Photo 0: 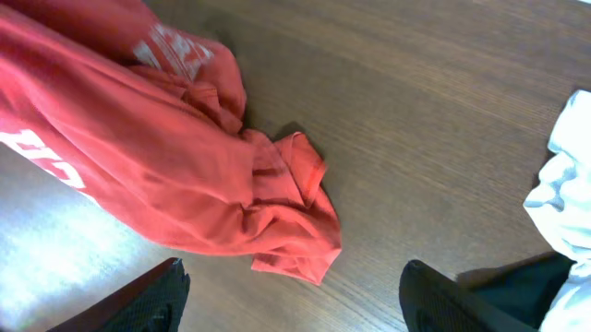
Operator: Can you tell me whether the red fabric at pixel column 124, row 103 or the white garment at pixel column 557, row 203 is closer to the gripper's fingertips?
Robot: The red fabric.
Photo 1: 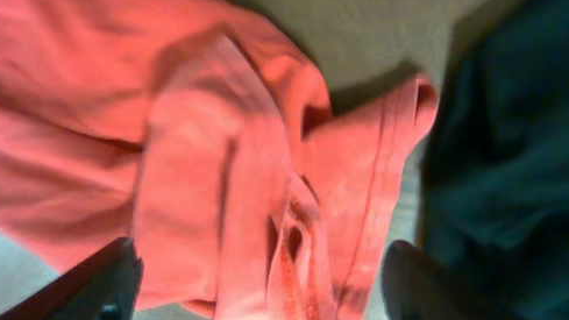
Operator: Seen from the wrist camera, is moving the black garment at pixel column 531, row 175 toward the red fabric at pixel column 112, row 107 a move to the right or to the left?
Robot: Left.
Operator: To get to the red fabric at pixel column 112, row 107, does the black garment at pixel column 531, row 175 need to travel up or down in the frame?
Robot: Up.
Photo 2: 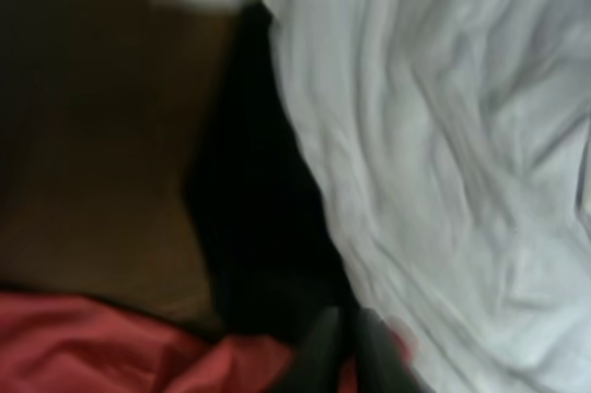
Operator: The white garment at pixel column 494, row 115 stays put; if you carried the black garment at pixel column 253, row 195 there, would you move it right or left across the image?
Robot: Right.
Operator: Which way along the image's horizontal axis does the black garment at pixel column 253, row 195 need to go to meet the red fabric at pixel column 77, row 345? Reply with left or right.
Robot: Left.
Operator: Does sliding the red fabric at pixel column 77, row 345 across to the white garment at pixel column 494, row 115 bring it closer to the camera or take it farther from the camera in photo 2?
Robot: Closer.
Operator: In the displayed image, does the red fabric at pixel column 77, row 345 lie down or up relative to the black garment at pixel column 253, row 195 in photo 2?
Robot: Down.
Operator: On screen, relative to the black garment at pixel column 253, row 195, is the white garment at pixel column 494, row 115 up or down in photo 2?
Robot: Up.
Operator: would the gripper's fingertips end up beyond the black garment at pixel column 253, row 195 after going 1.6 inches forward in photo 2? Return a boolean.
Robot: False
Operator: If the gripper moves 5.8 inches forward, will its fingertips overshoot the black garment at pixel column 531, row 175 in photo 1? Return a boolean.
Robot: True
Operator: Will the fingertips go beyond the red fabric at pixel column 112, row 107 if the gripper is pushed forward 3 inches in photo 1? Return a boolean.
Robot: False
